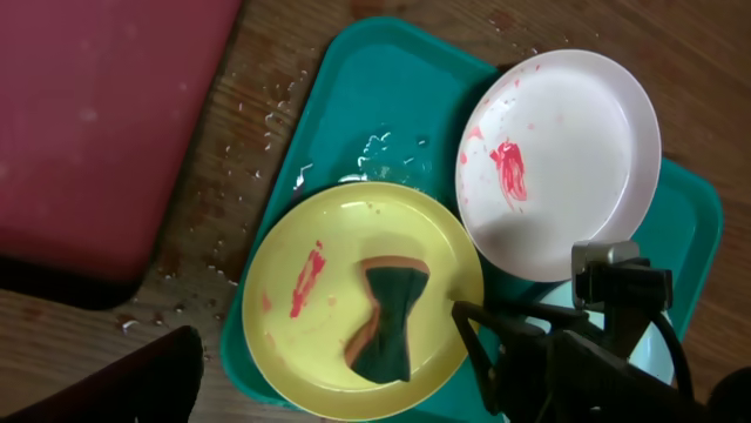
| vertical aim offset for the tray at (x=400, y=87), gripper frame (inches) | 1 up |
| required lateral move for the white plate at (x=561, y=148) | right |
| fingertips to the yellow-green plate at (x=369, y=219) along approach axis (inches) | 8 |
| the tray at (x=400, y=87) left or right of hand | right |
| range to the tray at (x=400, y=87) (inches) | 12 |
| the white plate at (x=561, y=148) distance to camera (inches) | 13 |
